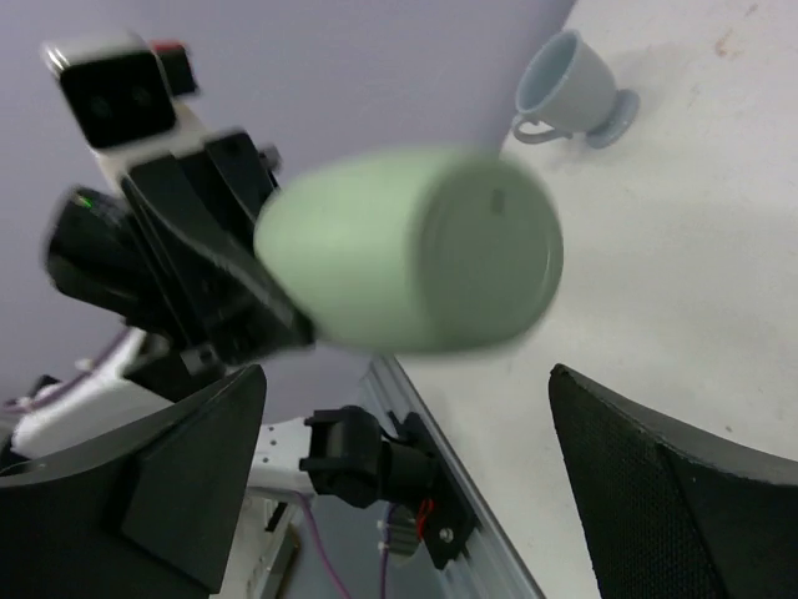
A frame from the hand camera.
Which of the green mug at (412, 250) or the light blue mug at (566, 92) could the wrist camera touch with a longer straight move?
the light blue mug
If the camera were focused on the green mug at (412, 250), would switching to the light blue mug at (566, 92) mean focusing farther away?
yes
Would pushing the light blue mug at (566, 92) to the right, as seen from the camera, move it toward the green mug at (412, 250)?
no
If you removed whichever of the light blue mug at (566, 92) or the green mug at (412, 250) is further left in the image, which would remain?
the light blue mug
